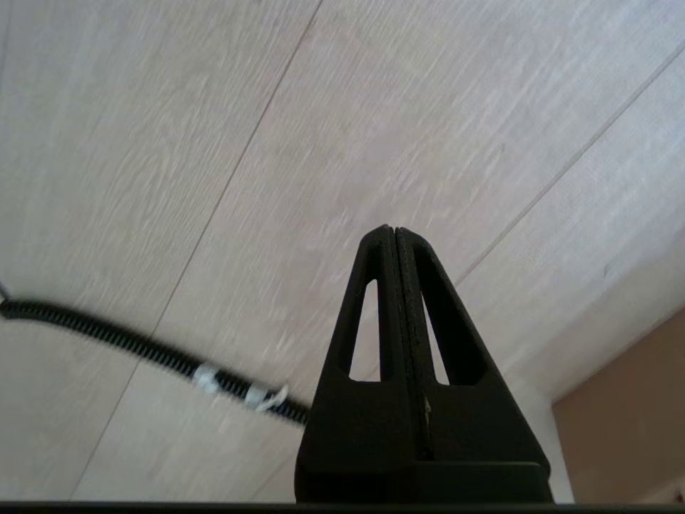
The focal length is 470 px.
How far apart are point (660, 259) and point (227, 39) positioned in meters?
0.360

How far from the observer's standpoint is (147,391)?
1.744 feet

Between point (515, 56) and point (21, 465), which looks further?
point (21, 465)

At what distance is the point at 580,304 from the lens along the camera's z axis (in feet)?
1.226

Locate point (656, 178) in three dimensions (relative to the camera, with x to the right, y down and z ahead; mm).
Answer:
(221, -55, 318)

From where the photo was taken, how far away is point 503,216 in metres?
0.354

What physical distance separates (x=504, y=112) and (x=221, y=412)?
0.424 meters

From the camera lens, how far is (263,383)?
0.487m

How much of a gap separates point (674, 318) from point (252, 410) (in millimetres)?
411

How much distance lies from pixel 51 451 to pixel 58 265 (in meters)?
0.326

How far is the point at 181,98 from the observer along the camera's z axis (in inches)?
14.24

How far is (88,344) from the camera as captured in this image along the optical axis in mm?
516

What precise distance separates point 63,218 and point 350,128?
0.291 m

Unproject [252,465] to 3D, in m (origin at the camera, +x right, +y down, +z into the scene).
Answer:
(-0.109, 0.252, 0.557)

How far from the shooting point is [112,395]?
1.799 feet

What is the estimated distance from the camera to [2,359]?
1.836 feet

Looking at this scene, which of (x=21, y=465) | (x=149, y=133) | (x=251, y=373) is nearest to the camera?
(x=149, y=133)

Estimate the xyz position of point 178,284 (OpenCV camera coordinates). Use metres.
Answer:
(-0.158, 0.026, 0.449)

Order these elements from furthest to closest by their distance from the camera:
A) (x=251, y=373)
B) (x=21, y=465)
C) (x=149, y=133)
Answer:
(x=21, y=465)
(x=251, y=373)
(x=149, y=133)

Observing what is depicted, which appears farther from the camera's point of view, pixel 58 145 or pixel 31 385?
pixel 31 385

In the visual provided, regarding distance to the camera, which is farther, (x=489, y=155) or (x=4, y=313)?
(x=4, y=313)

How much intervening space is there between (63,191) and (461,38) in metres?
0.364

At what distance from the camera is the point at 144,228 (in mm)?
426
